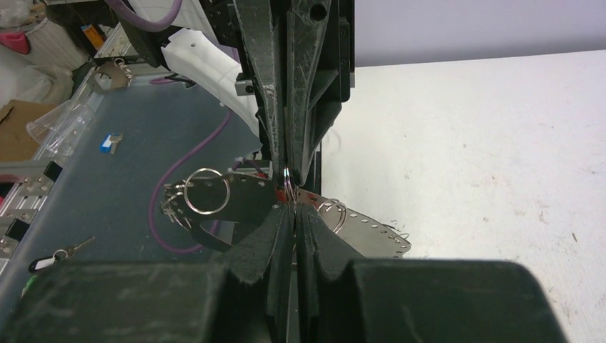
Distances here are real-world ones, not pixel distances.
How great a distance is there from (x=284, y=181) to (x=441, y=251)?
0.36 m

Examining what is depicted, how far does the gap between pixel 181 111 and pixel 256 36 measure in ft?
1.83

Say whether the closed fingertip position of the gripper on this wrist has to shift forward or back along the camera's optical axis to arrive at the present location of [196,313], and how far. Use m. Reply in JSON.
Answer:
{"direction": "back", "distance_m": 0.115}

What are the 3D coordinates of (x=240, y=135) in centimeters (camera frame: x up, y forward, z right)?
(6.8, 59.6, -11.6)

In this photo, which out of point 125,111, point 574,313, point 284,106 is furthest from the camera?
point 125,111

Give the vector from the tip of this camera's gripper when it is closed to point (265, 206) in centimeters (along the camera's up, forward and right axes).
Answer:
(0.0, 0.9, -1.5)

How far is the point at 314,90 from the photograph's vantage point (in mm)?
166

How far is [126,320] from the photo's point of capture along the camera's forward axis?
0.03 meters

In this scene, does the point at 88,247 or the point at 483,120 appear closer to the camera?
the point at 88,247

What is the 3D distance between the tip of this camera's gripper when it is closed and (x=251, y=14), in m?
0.10

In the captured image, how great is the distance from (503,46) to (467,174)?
1.115ft

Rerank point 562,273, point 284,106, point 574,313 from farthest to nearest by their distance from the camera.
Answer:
point 562,273 > point 574,313 > point 284,106

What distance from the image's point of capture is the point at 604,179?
45.9 centimetres

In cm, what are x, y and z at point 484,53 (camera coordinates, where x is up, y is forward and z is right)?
(24.9, 65.3, 39.0)

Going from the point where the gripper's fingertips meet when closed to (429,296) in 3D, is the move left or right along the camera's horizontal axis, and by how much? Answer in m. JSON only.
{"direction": "right", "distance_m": 0.016}

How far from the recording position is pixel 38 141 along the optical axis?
0.62 m

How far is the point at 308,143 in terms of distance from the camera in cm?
15.5

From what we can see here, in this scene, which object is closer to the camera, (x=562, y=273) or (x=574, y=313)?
(x=574, y=313)

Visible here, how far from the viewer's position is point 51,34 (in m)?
2.11

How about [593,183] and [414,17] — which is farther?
[414,17]

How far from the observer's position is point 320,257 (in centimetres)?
8.2

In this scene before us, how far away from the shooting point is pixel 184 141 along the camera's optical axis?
1.993 ft

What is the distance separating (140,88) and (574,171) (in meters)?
0.86

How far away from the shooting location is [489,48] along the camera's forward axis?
645 mm

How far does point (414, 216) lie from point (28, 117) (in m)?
2.37

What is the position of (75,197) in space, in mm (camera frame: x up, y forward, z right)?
(-49, 562, -413)

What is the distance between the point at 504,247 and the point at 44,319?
1.650 feet
